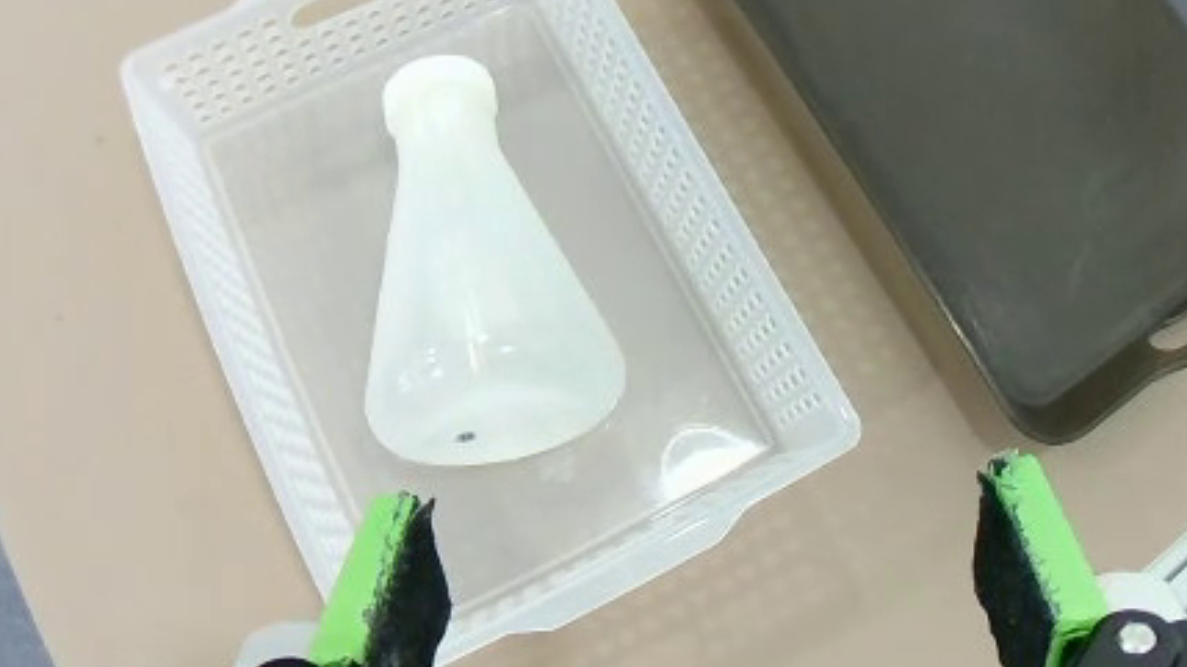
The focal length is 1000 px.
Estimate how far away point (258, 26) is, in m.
0.42
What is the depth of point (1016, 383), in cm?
47.3
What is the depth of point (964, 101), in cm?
52.1
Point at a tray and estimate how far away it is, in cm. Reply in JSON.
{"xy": [255, 106], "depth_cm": 46.5}
